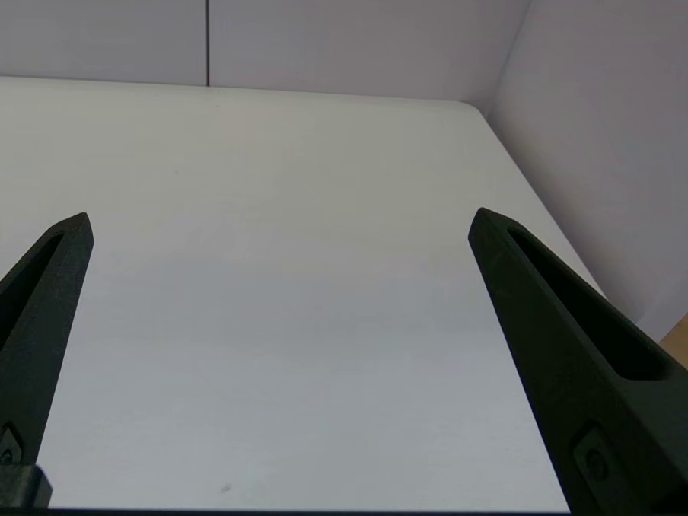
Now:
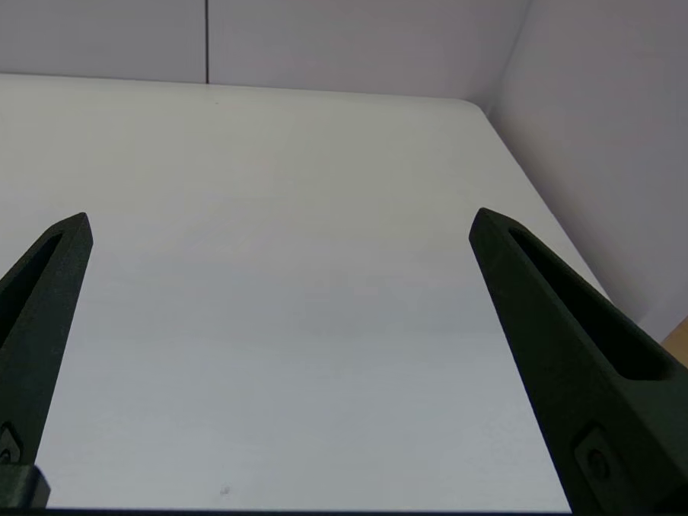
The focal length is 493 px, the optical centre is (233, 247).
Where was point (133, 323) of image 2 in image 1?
[134, 323]
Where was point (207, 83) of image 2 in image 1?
[208, 85]
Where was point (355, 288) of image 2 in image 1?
[355, 289]
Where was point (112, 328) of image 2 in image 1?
[113, 328]
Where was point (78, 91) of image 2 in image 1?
[79, 93]
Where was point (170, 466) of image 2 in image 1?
[171, 464]
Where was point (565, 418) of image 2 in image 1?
on the gripper
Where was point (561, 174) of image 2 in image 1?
[559, 176]
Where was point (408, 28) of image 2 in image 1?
[407, 31]
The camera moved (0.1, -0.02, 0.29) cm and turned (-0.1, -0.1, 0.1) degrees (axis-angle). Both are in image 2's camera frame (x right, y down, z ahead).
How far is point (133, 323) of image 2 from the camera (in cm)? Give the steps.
Match in image 1: (134, 323)
Lens distortion: small
Without the rotation = (134, 323) rotated by (0.1, 0.1, -0.1) degrees = (135, 322)
Shift in x = 135 - 133 = 2 px, too small to triangulate
Estimated depth ≈ 38.9 cm
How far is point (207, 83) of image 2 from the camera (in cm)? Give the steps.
Match in image 1: (208, 85)
Lens distortion: small
Without the rotation = (208, 85) rotated by (0.1, 0.1, -0.1) degrees = (209, 84)
Shift in x = 209 - 207 = 2 px, too small to triangulate
Estimated depth ≈ 72.5 cm
